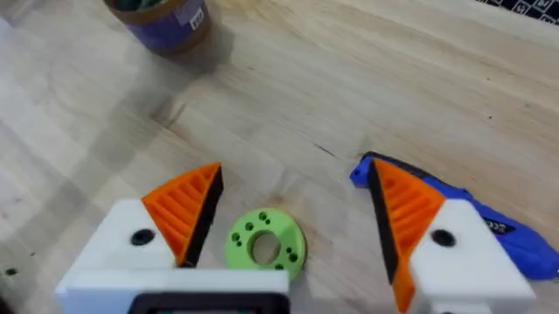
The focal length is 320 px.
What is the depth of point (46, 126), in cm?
49.6
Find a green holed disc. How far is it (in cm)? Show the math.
Pixel: (265, 221)
Endpoints: (228, 233), (306, 248)
Apparent size = √((306 - 228)² + (248 - 233)²) = 79 px
Real size ≈ 8.9 cm
Distance from the camera = focal length · real size / apparent size = 320 · 8.9 / 79 = 36.1 cm
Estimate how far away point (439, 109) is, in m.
0.400
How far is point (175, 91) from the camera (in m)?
0.483
